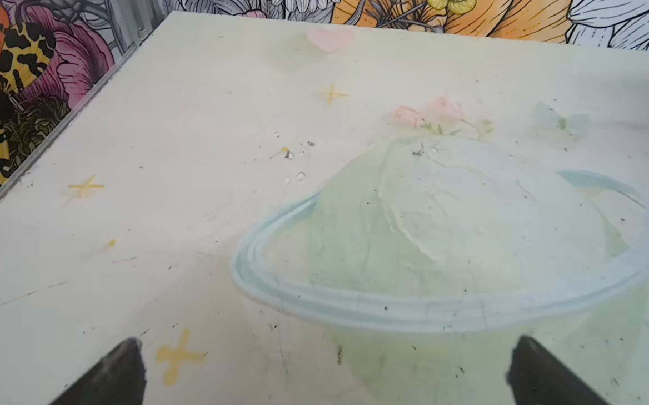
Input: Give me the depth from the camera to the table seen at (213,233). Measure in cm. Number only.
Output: 24.0
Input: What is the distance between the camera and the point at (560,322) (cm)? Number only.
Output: 20.7
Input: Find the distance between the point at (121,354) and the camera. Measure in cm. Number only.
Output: 9.1
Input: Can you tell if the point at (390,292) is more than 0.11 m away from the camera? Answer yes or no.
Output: yes
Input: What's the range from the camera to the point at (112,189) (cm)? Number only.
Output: 26.1
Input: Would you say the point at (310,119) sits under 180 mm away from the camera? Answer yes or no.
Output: no
